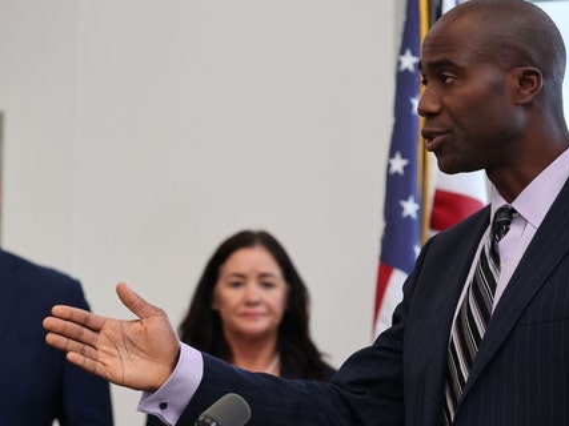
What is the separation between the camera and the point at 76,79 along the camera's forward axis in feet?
39.4

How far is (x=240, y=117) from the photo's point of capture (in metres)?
11.6

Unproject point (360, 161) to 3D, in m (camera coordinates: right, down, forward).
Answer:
(0.31, -0.21, 11.26)

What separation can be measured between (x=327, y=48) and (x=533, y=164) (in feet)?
21.8

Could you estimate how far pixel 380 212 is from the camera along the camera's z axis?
11191 mm

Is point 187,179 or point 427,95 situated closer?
point 427,95

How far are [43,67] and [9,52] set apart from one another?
17cm

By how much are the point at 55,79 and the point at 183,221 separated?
894mm

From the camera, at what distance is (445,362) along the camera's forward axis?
4.74 meters

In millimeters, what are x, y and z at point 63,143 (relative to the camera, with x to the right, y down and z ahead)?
(-968, -306, 12024)

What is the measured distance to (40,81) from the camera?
12.1 m

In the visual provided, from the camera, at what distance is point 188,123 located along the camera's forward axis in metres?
11.8

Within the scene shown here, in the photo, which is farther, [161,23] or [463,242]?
[161,23]

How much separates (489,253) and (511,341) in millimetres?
384

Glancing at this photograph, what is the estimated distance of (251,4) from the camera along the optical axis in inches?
459

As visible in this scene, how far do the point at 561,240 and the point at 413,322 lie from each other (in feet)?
1.89

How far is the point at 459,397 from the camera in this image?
464cm

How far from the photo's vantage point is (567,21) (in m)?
9.31

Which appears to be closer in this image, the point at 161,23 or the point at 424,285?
the point at 424,285

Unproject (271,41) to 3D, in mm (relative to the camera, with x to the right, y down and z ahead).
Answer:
(-56, -721, 11555)

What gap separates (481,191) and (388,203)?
33cm
